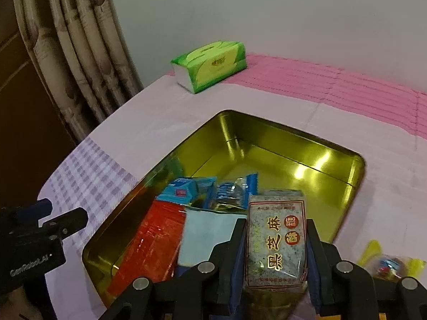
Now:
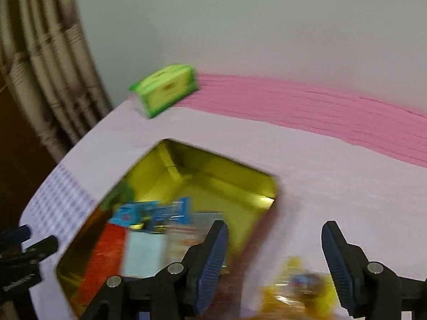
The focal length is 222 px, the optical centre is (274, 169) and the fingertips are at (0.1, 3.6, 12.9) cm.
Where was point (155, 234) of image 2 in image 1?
[217, 213]
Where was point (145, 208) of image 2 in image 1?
[201, 185]
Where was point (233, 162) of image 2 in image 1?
[306, 138]
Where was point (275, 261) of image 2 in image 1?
[356, 245]
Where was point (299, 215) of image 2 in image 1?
[373, 199]
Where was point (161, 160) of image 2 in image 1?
[221, 132]
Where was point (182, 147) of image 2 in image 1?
[248, 119]
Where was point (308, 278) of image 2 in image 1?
[391, 262]
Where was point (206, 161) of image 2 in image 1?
[270, 136]
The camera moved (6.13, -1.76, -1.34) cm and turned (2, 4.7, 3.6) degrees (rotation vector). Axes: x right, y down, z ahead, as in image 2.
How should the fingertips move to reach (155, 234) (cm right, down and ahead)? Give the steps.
Match in image 1: (217, 213)
Lens distortion: too large to triangulate
Depth ≈ 18.5 cm
Right of the camera ≈ -11.5 cm
Down from the camera ≈ 6.2 cm
From the fingertips = (right, down, depth) - fingertips = (-11.5, 6.2, 18.5) - (0.1, 3.6, 12.9) = (-11.6, 2.6, 5.6) cm
Between the fingers? no
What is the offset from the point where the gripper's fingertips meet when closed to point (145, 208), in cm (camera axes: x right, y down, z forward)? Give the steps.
Match in image 1: (201, 185)
Lens distortion: too large to triangulate
Depth ≈ 22.6 cm
Right of the camera ≈ -15.2 cm
Down from the camera ≈ 4.6 cm
From the fingertips = (right, down, depth) - fingertips = (-15.2, 4.6, 22.6) - (0.1, 3.6, 12.9) = (-15.3, 1.0, 9.7) cm
Between the fingers? no
